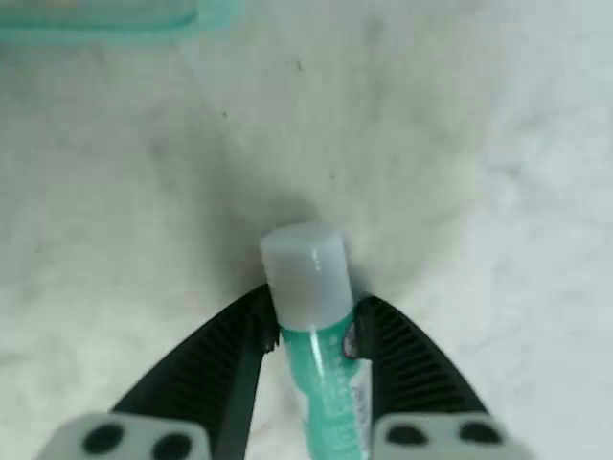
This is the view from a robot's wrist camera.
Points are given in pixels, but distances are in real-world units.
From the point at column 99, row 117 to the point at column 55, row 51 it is 1.7 cm.
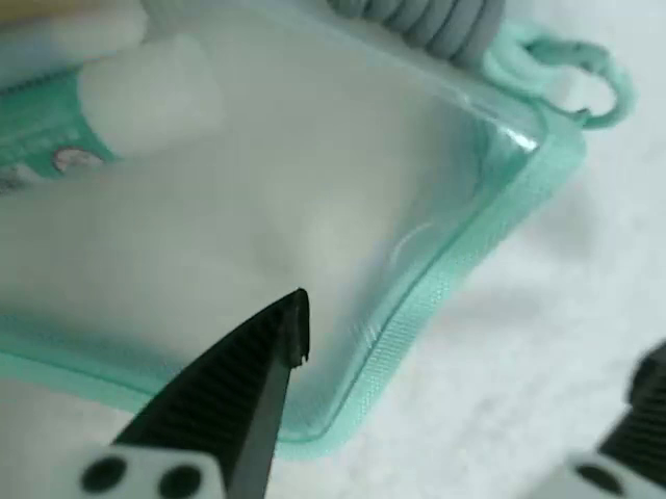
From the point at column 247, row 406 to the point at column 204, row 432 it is 1.0 cm.
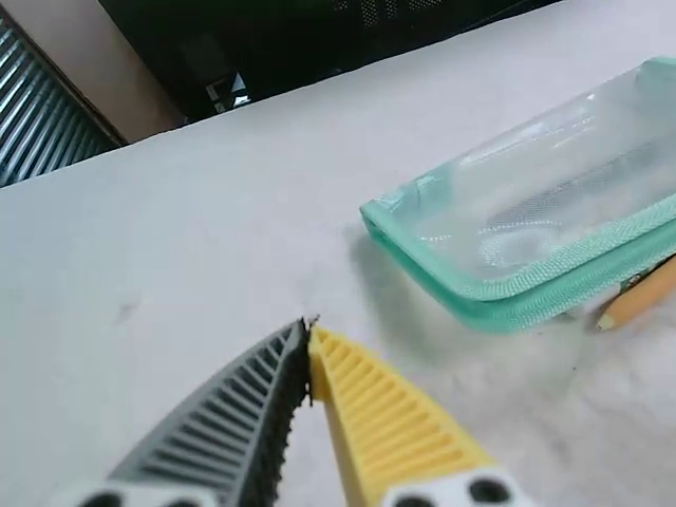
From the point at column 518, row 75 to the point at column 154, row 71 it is 129.0 cm.
